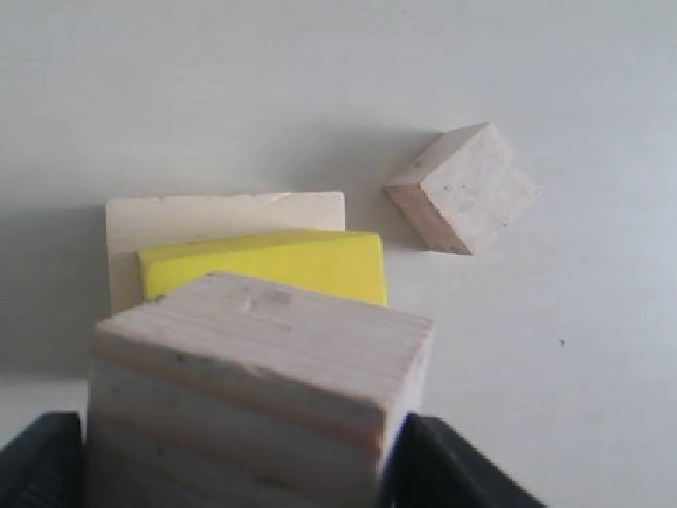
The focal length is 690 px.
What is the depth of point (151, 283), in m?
0.163
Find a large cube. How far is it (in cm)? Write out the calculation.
Position in the image: (251, 398)
Edges: (89, 427), (378, 493)
Size in the image = sqrt((378 - 89)^2 + (493 - 427)^2) = 296 px
Actual size ≈ 4.5 cm
Depth = focal length * actual size / size in the image = 690 * 4.5 / 296 = 10.5 cm
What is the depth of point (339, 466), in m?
0.094
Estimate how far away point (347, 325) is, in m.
0.119
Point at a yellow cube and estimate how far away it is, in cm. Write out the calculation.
Position in the image: (319, 260)
Edges: (140, 262), (382, 268)
Size in the image = sqrt((382 - 140)^2 + (268 - 262)^2) = 242 px
Actual size ≈ 6.1 cm
Depth = focal length * actual size / size in the image = 690 * 6.1 / 242 = 17.4 cm
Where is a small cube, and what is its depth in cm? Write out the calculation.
Position in the image: (465, 188)
Edges: (414, 229), (511, 151)
Size in the image = sqrt((511 - 414)^2 + (229 - 151)^2) = 124 px
Actual size ≈ 5.2 cm
Depth = focal length * actual size / size in the image = 690 * 5.2 / 124 = 28.9 cm
